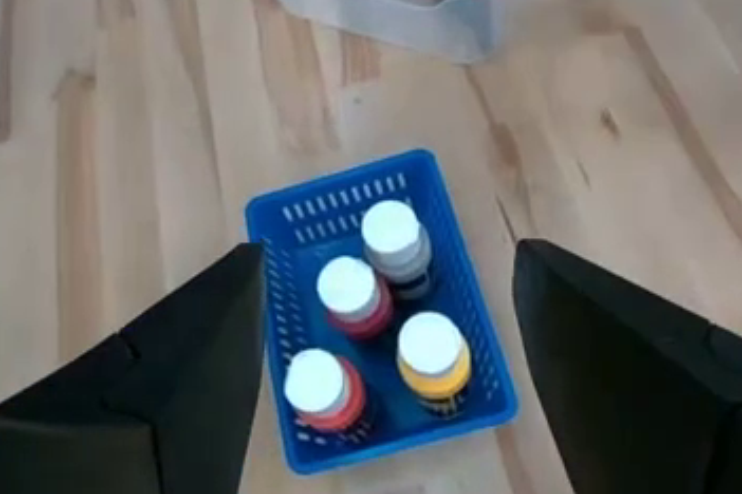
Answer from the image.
the bottle at (398, 252) width across ... 3.0 centimeters.
